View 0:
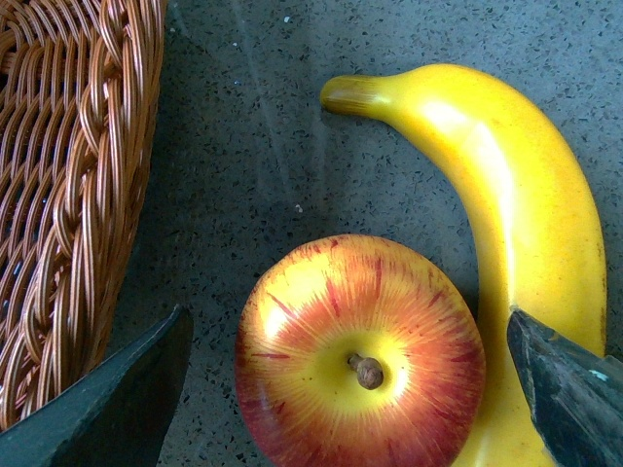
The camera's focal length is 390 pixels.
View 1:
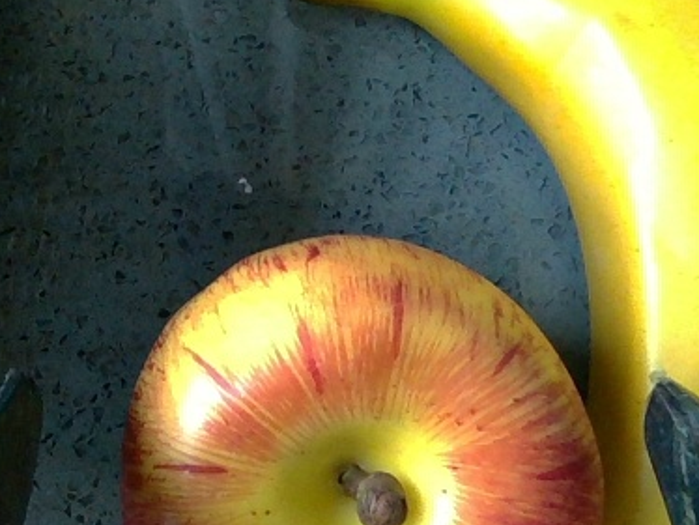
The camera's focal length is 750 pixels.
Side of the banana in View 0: right.
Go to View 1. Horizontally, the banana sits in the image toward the right.
